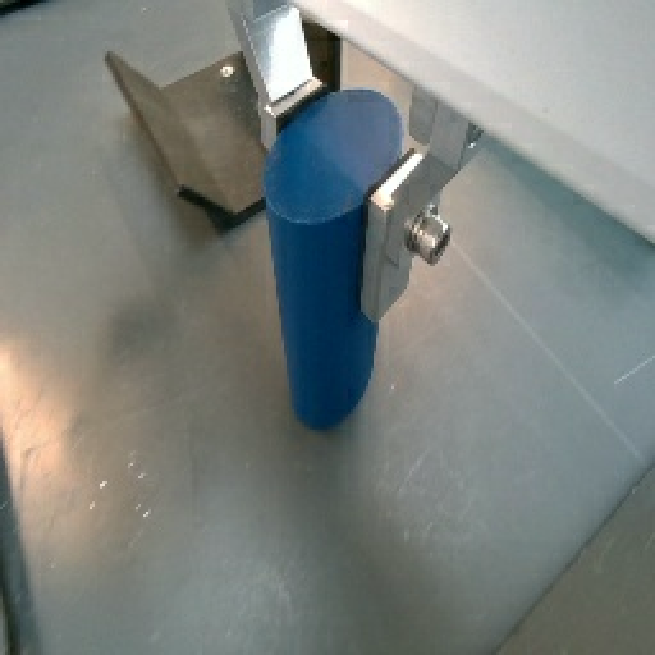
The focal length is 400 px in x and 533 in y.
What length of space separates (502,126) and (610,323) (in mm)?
190

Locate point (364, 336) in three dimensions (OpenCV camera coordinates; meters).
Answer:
(0.017, 0.003, 0.154)

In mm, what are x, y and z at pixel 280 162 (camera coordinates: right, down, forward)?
(-12, -37, 121)

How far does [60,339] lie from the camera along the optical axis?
21.2 centimetres

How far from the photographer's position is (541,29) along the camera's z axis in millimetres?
62

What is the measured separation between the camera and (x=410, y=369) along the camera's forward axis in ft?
0.665

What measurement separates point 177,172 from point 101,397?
9.6cm

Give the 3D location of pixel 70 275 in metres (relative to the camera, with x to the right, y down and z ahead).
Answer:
(-0.145, -0.023, 0.230)

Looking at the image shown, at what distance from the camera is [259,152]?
0.864 feet

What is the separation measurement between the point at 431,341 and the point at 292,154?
4.68 inches

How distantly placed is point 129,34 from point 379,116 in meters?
0.311

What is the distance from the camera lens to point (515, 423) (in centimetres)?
19.0

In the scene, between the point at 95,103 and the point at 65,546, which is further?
the point at 95,103

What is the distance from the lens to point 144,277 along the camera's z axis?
0.229 metres

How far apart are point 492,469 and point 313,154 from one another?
13.3 centimetres

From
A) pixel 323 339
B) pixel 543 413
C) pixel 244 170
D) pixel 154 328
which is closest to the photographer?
pixel 323 339

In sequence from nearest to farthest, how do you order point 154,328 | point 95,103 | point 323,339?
point 323,339
point 154,328
point 95,103

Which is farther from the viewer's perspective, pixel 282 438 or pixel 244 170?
pixel 244 170

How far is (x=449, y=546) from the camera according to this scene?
0.168m

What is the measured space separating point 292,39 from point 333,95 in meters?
0.018

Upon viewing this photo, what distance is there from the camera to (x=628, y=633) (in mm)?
131

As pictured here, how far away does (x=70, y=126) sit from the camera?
288mm

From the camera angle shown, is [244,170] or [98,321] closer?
[98,321]
